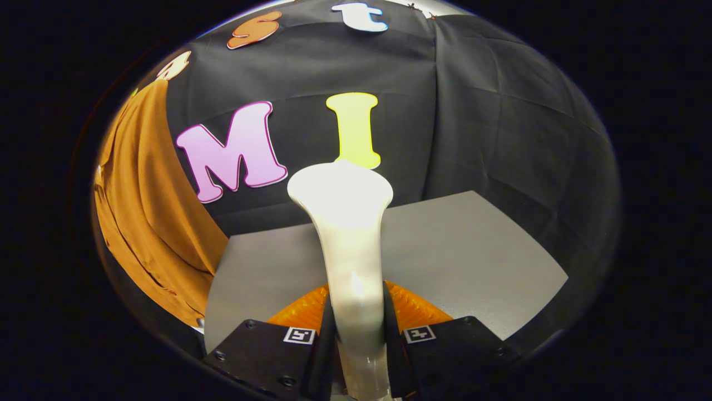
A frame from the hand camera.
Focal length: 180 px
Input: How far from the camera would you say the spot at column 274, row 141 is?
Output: 49.9 cm
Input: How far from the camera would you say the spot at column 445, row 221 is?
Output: 28.0 cm
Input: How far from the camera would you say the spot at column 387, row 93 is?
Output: 52.8 cm
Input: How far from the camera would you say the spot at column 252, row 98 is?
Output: 38.4 cm
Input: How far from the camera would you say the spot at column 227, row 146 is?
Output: 43.6 cm
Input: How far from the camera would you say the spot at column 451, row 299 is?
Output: 16.8 cm
